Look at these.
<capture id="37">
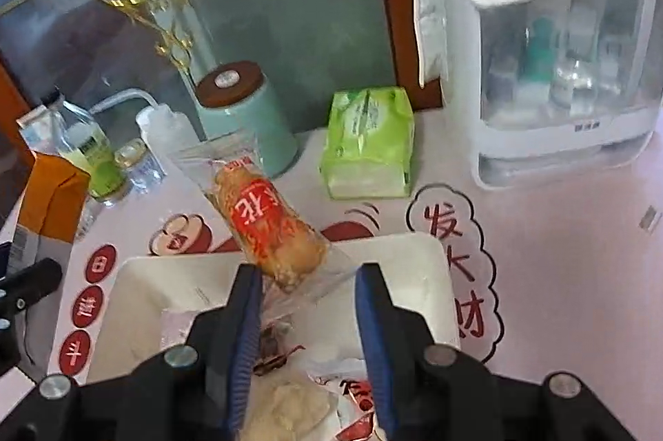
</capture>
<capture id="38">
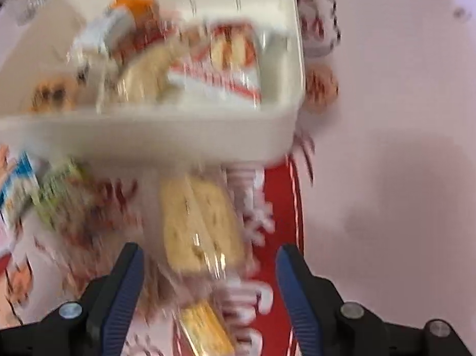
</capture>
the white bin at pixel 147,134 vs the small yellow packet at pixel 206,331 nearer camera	the small yellow packet
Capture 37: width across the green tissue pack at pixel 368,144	4.1 inches
